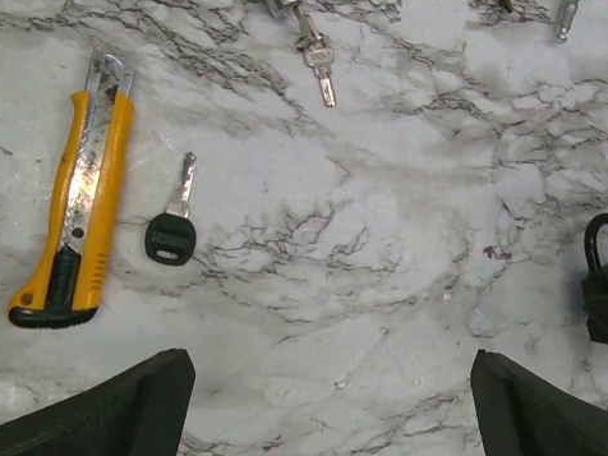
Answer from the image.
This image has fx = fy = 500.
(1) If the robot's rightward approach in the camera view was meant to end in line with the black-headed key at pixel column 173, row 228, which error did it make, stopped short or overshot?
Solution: overshot
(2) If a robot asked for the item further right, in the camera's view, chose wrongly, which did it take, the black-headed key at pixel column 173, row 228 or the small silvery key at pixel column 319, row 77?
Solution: the black-headed key
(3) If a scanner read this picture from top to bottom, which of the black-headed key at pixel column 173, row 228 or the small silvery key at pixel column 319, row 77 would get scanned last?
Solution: the black-headed key
